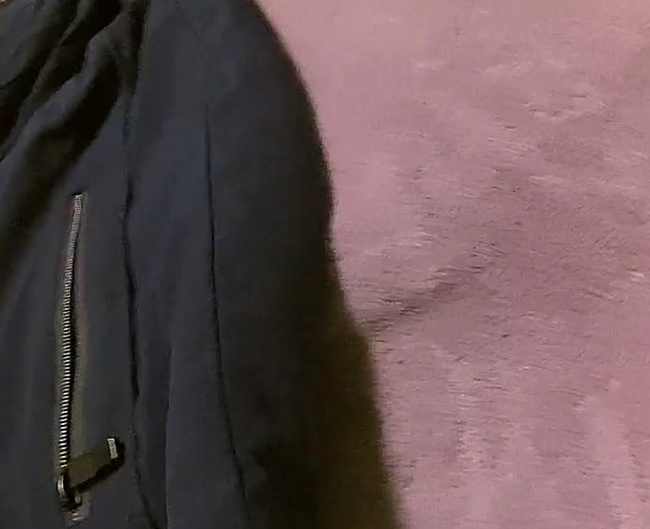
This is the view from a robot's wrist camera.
**Question:** Using depth, how far is the spot at (514, 445) from the spot at (396, 112) (inches)? Number only.
**Answer:** 4.2

**Question:** is the camera less than 8 inches away from the spot at (606, 346)
**Answer:** yes

**Question:** Tell me if the spot at (441, 77) is beyond 4.7 inches from the camera.
**Answer:** yes

**Question:** Compute the norm of the vector from the spot at (441, 77) to the spot at (606, 346). Answer in inches. Number only.
**Answer:** 3.9

